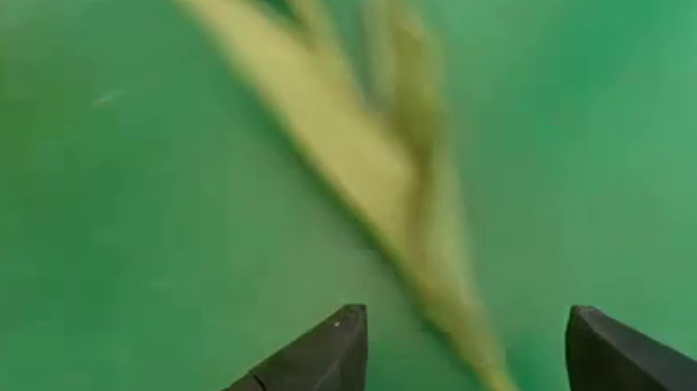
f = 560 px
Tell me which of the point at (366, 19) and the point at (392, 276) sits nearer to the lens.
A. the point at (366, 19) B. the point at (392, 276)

B.

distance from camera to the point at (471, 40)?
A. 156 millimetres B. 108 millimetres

A.

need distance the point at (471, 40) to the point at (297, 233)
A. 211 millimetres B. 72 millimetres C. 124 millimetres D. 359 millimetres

B.

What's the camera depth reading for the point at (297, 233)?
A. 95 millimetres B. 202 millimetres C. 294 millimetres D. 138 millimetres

D.

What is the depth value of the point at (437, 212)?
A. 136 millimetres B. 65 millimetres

A.

